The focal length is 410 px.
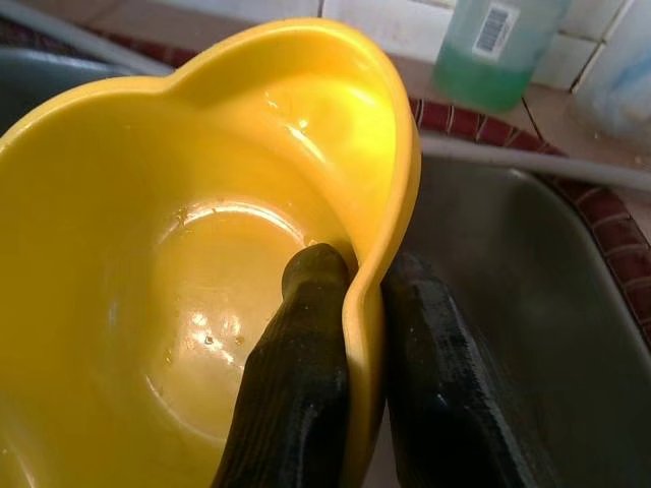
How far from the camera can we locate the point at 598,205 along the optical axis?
0.224m

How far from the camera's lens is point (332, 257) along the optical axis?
8.5 centimetres

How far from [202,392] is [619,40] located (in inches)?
11.98

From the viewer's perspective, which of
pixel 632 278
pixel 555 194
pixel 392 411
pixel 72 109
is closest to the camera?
pixel 392 411

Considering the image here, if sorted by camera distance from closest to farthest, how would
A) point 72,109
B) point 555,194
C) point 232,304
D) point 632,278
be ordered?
point 72,109 < point 232,304 < point 632,278 < point 555,194

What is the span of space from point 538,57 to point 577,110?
6.1 centimetres

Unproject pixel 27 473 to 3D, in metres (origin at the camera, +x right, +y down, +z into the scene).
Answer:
(-0.074, 0.059, 0.101)

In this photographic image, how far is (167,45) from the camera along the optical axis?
0.259 metres

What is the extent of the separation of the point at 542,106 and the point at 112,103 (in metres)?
0.296

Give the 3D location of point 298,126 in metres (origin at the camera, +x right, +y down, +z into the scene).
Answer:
(-0.006, -0.024, 0.087)

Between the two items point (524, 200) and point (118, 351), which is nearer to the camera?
point (118, 351)

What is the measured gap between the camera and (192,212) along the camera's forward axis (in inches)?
4.76

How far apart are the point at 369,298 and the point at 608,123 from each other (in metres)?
0.270

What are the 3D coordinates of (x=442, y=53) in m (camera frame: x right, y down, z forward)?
(0.076, -0.120, 0.263)

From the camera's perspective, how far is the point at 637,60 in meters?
0.236

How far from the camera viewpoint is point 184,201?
119 mm

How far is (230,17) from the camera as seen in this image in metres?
0.291

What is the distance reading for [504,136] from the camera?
25.3cm

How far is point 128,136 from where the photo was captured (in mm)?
95

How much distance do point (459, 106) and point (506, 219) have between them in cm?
7.8

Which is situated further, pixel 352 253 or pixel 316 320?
pixel 352 253

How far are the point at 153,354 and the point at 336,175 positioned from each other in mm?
77
